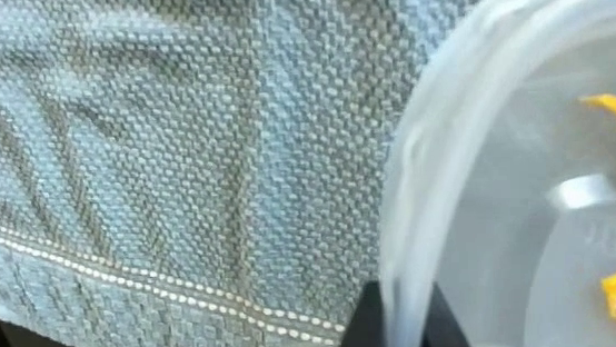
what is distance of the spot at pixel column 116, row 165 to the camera I'd say 0.347 m.
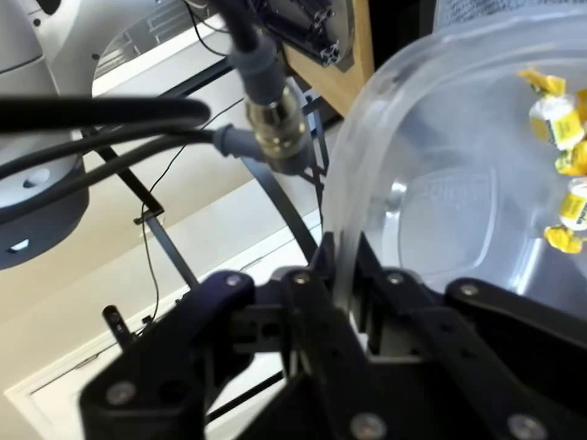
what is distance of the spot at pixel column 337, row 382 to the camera I'd say 0.079 m.
